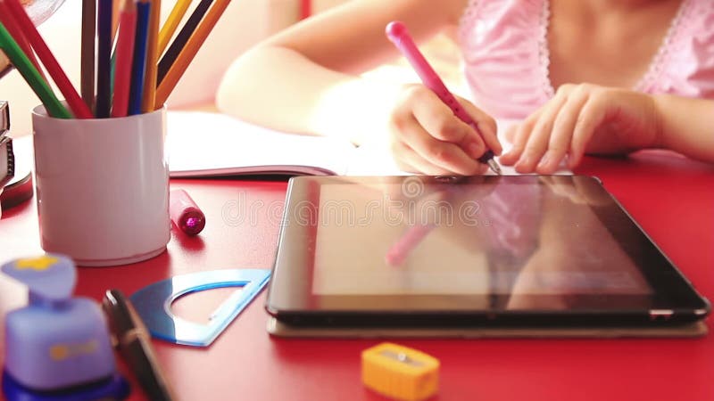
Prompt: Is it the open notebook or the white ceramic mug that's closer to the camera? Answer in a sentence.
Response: Depth-wise, of the open notebook and the white ceramic mug, the nearer is the white ceramic mug.

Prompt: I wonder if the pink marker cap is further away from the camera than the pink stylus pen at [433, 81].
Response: no

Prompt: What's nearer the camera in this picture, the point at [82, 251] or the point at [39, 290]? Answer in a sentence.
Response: Depth-wise, of the point at [82, 251] and the point at [39, 290], the nearer is the point at [39, 290].

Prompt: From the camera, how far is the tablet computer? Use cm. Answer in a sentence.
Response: The z-distance from the camera to the tablet computer is 67.9 cm.

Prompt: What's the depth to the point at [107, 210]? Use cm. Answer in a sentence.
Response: The distance from the camera to the point at [107, 210] is 69.4 cm.

